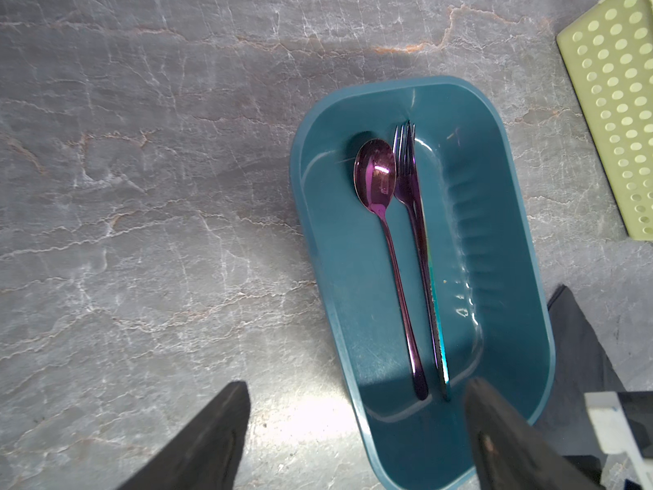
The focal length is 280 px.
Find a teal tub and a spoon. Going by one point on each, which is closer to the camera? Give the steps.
Teal tub: pixel (489, 291), depth ~ 25.0 cm
Spoon: pixel (375, 160), depth ~ 21.1 cm
Depths: 21.1 < 25.0
Closer: spoon
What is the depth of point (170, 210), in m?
0.18
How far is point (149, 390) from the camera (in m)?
0.18
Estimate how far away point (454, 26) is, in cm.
27.6
